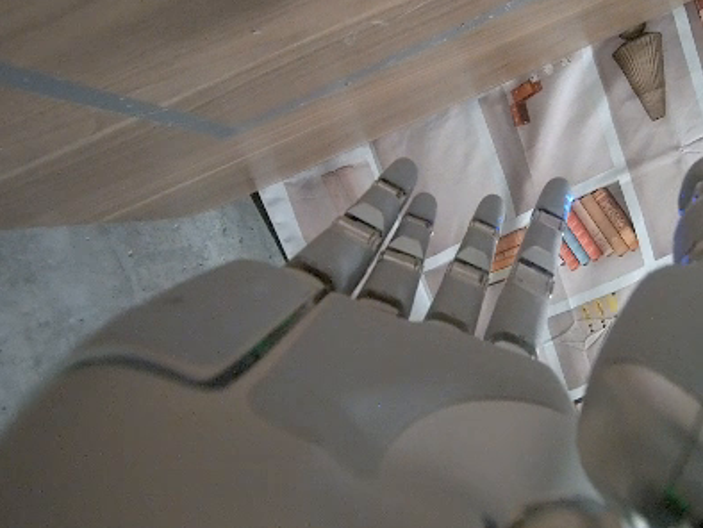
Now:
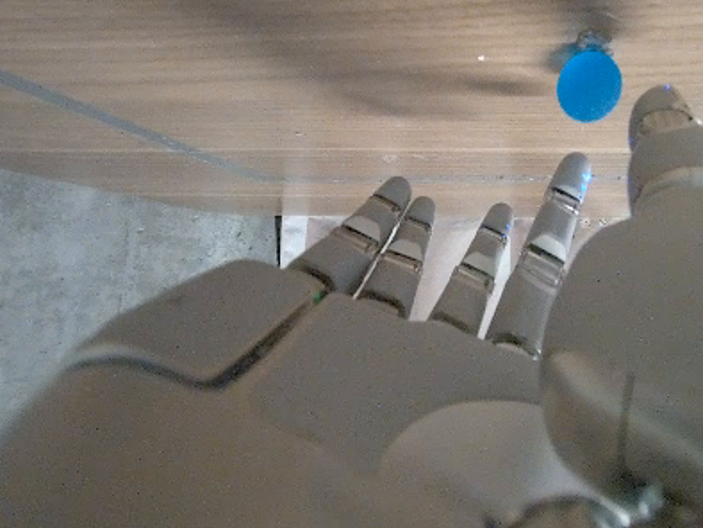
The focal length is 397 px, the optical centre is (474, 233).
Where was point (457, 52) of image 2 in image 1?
out of view
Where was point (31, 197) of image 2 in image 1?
[8, 252]
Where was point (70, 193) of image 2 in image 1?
[44, 238]
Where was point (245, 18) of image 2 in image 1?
out of view
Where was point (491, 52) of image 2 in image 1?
out of view
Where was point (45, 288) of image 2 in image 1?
[70, 332]
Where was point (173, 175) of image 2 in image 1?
[141, 166]
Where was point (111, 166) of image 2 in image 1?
[75, 178]
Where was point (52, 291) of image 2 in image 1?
[78, 333]
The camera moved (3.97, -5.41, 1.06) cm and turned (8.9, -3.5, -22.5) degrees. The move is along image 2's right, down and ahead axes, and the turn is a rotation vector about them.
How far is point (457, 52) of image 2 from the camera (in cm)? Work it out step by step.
Match in image 1: out of view, so can't triangulate
Depth ≈ 15.5 cm
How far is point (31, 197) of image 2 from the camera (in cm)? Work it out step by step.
Match in image 1: (8, 252)
Lens distortion: small
Without the rotation = (8, 252) rotated by (-8.9, 3.5, 22.5) degrees = (82, 147)
Parallax in x = 82 − 31 = 51 px
Pixels from centre = 82 − 474 = -392 px
Depth = (focal length × move right − pixels from centre × move ahead) / parallax = (397 × 3.97 − (-392) × 1.06) / 51 = (1576.09 − (-415.52)) / 51 = 1991.61 / 51 = 39.1 cm
